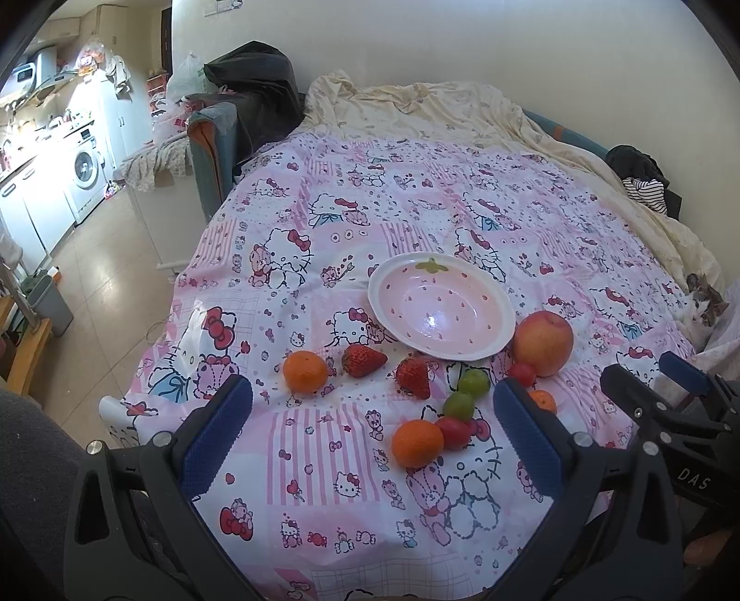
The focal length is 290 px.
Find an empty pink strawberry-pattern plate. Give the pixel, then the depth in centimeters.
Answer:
(490, 348), 31.2 centimeters

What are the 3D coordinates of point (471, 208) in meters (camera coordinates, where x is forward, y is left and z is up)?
(0.562, -0.213, 0.188)

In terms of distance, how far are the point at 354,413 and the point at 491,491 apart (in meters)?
0.152

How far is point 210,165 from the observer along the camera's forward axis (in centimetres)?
50.1

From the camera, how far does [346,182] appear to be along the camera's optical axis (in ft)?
1.984

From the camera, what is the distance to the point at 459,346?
338mm

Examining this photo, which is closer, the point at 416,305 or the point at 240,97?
the point at 416,305

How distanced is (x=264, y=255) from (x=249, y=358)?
167 mm

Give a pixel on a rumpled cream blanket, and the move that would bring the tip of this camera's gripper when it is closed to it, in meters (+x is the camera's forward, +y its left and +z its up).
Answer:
[440,110], offset (1.122, -0.365, 1.021)

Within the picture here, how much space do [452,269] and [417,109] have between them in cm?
128.6

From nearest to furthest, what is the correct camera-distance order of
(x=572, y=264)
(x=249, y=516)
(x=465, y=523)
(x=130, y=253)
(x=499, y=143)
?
(x=249, y=516) → (x=465, y=523) → (x=572, y=264) → (x=499, y=143) → (x=130, y=253)

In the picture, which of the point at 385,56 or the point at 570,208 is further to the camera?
the point at 385,56

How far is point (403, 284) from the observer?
1.339 ft

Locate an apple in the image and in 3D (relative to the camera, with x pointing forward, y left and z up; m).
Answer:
[544, 342], at (0.280, -0.197, -0.053)

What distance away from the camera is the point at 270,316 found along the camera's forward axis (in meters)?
0.311

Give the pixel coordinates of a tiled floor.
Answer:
(93, 296)

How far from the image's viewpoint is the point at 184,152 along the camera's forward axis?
24.47 inches

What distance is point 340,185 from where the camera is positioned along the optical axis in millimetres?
595

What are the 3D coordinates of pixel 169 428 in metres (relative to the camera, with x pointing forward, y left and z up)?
(0.172, 0.166, -0.109)

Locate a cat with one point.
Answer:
(703, 309)

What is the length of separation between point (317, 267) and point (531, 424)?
37.1 centimetres

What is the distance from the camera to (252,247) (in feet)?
1.284
